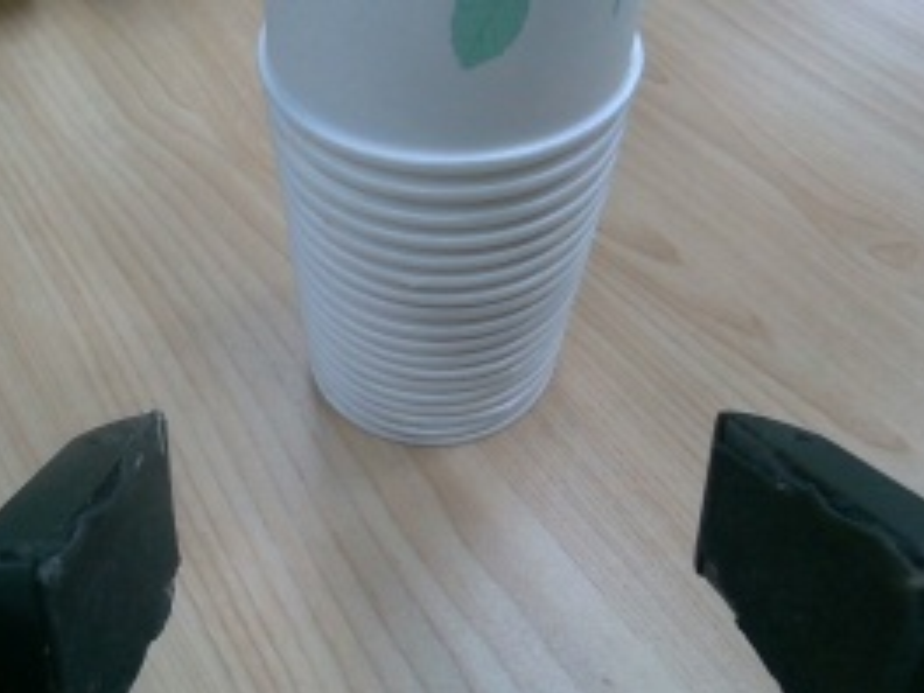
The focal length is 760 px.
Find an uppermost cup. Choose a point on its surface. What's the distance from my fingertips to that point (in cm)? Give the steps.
Where the fingertips would meet: pixel (436, 463), depth ~ 11.2 cm
Uppermost cup: pixel (446, 82), depth ~ 11.7 cm
Forward = object depth - fingertip depth = 11.7 - 11.2 = 0.5 cm
Right of the fingertips ~ 0.2 cm
Down from the fingertips ~ -5.8 cm
Total distance = sqrt(forward**2 + right**2 + down**2) = sqrt(0.5**2 + 0.2**2 + (-5.8)**2) = 5.8 cm
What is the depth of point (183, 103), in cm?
28.9
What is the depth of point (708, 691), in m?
0.17
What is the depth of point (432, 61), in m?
0.11
